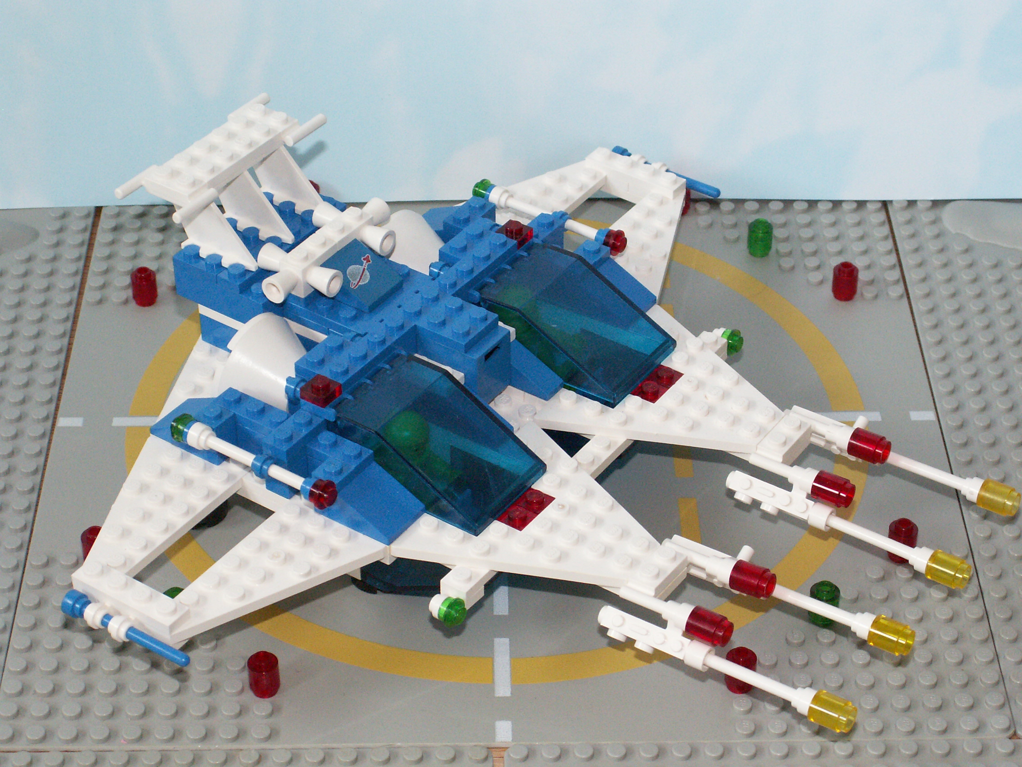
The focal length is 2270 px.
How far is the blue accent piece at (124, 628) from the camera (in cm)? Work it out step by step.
Edges: (63, 598), (189, 661)
Physical span ≈ 3.4 cm
Apparent span = √((189 - 63)² + (661 - 598)²) = 141 px
Distance = focal length · physical span / apparent span = 2270 · 3.4 / 141 = 54.7 cm
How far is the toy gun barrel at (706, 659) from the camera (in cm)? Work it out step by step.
Edges: (599, 614), (854, 721)
Physical span ≈ 6.7 cm
Apparent span = √((854 - 599)² + (721 - 614)²) = 277 px
Distance = focal length · physical span / apparent span = 2270 · 6.7 / 277 = 54.9 cm
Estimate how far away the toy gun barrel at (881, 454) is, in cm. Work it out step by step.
Edges: (791, 411), (1021, 499)
Physical span ≈ 6.7 cm
Apparent span = √((1021 - 791)² + (499 - 411)²) = 246 px
Distance = focal length · physical span / apparent span = 2270 · 6.7 / 246 = 61.8 cm
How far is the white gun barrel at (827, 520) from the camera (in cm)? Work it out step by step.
Edges: (726, 478), (969, 578)
Physical span ≈ 6.9 cm
Apparent span = √((969 - 726)² + (578 - 478)²) = 263 px
Distance = focal length · physical span / apparent span = 2270 · 6.9 / 263 = 59.6 cm
